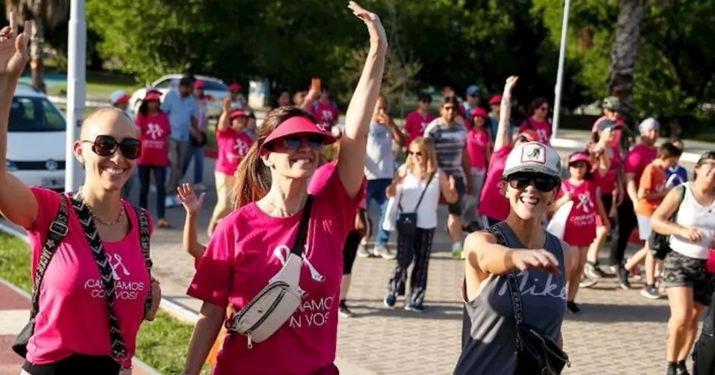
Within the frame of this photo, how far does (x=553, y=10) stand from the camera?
150 ft

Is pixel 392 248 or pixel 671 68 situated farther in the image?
pixel 671 68

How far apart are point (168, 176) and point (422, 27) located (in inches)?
1163

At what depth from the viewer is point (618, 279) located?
1245 cm

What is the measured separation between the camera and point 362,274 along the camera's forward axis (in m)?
12.2

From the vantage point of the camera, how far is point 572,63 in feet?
149

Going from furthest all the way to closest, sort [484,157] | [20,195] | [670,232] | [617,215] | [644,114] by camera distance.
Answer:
[644,114]
[484,157]
[617,215]
[670,232]
[20,195]

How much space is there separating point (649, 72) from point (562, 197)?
3345 cm

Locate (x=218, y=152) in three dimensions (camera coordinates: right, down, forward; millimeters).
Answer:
(-1593, -402, 13444)

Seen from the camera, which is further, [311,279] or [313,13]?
[313,13]

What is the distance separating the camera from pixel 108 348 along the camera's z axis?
13.2ft

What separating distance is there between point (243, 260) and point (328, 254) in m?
0.30

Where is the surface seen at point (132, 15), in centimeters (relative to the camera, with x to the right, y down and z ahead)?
(-733, -561, 3812)

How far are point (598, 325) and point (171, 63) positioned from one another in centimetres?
3161

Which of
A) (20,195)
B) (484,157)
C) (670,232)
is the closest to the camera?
(20,195)

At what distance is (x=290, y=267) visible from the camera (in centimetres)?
401

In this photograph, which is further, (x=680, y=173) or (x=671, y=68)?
(x=671, y=68)

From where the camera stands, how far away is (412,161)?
10.7 m

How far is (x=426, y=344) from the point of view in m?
9.18

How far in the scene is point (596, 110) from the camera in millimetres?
53268

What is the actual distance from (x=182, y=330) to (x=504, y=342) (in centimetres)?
525

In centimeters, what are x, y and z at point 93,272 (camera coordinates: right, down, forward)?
(-90, 29, 396)

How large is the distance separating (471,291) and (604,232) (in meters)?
8.09
